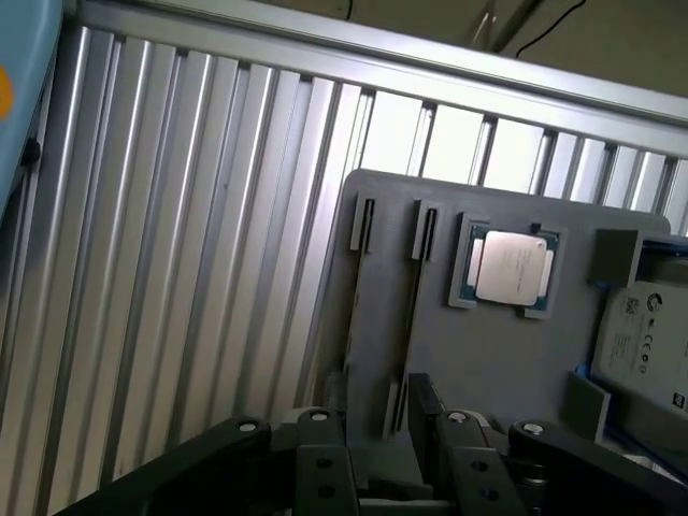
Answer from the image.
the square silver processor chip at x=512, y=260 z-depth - 25.2cm
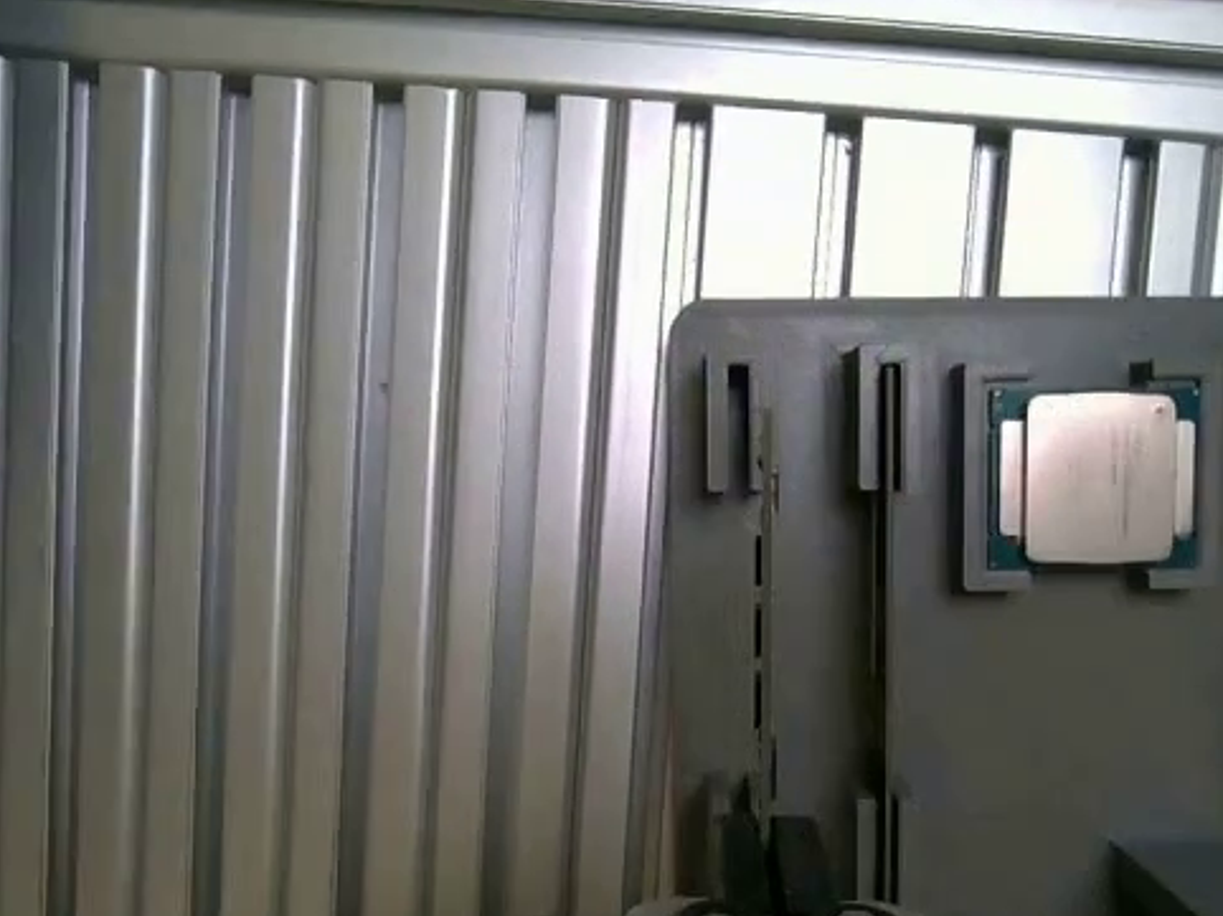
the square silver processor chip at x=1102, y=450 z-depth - 24.5cm
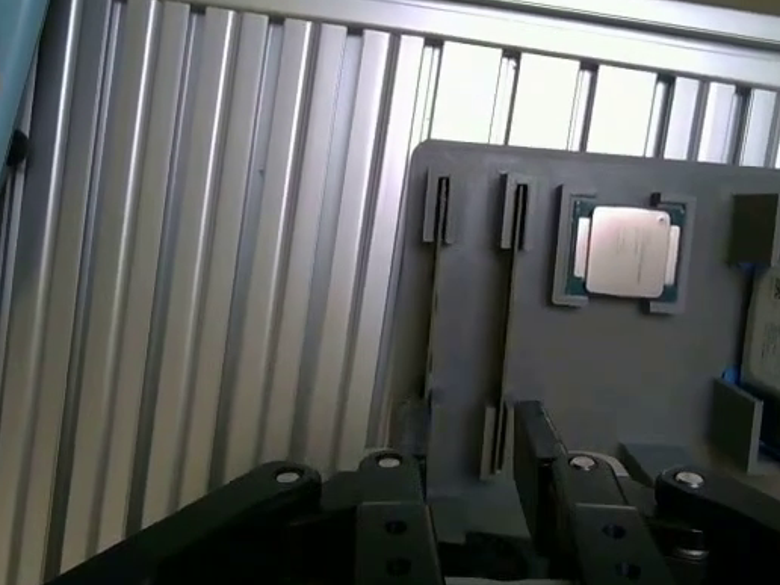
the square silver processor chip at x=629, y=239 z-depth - 28.2cm
